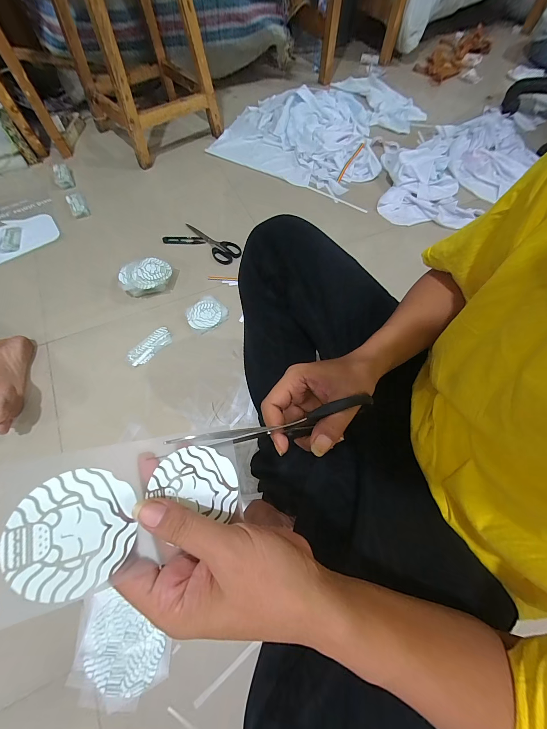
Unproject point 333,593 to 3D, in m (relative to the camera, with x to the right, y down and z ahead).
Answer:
(0.040, 0.153, 0.191)

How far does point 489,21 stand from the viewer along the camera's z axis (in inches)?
55.08

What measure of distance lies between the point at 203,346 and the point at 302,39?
142.2cm

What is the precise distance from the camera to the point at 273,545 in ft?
0.61

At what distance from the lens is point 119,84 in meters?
0.74

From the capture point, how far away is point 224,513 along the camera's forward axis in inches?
8.68

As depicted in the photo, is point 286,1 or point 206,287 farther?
point 286,1

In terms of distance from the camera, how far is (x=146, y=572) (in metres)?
0.18

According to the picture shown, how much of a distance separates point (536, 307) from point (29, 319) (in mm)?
907

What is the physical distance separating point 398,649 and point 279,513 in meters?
0.26

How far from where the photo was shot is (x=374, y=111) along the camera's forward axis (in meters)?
1.09

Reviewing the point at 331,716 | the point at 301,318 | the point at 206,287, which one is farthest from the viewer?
the point at 206,287

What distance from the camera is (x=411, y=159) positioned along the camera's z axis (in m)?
0.88

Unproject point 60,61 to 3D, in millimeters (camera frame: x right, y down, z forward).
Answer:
(-657, -936, 884)

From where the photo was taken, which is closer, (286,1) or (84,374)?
(84,374)

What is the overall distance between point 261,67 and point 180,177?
650 mm

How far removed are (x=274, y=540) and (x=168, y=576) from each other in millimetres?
70

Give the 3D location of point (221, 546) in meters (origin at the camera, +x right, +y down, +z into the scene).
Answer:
(-0.033, 0.114, 0.178)

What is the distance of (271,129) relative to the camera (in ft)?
3.28

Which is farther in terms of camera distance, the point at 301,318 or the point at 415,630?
the point at 301,318

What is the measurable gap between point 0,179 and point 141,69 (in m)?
0.57

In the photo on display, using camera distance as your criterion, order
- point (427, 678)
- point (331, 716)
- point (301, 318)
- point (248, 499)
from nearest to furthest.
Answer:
point (427, 678), point (331, 716), point (301, 318), point (248, 499)

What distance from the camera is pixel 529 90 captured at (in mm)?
1093
